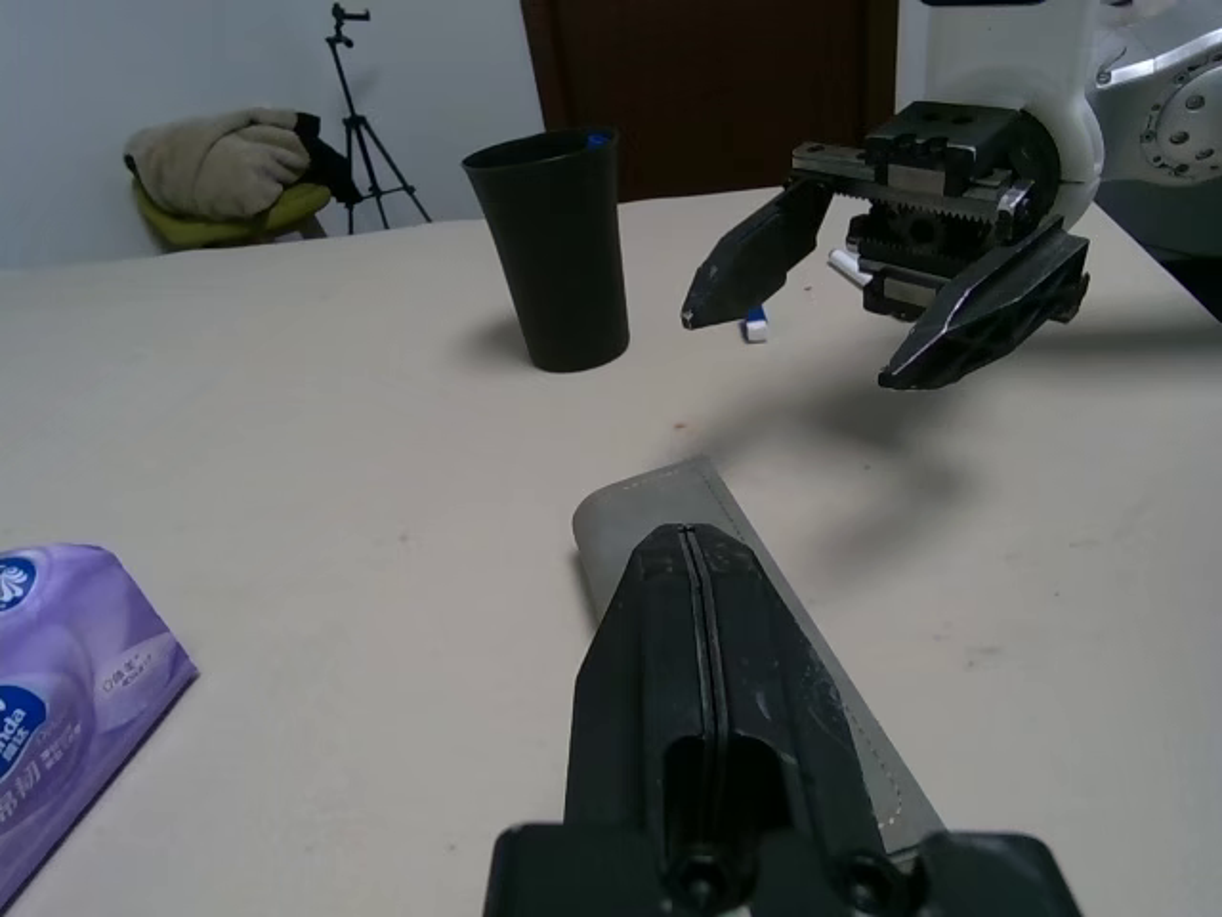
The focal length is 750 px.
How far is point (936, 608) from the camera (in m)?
0.231
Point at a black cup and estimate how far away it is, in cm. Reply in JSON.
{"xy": [545, 186], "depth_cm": 35.6}
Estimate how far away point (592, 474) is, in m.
0.329
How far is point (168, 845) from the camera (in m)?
0.208
